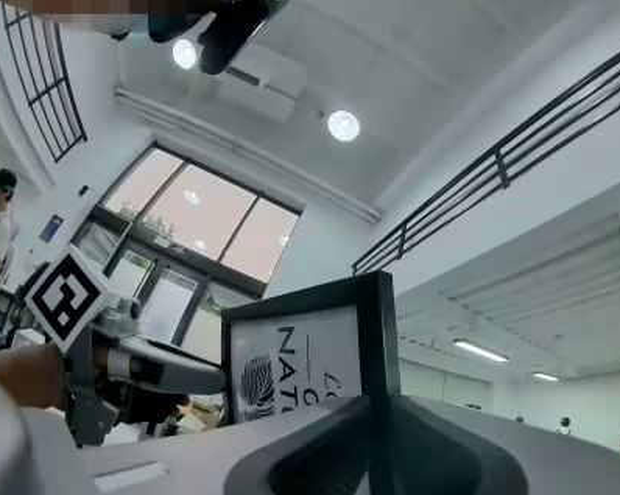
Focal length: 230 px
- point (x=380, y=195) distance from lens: 4339 mm.
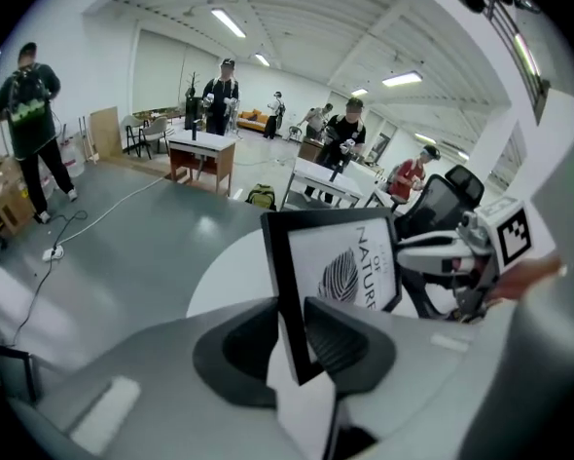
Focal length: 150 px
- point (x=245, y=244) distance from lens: 292 mm.
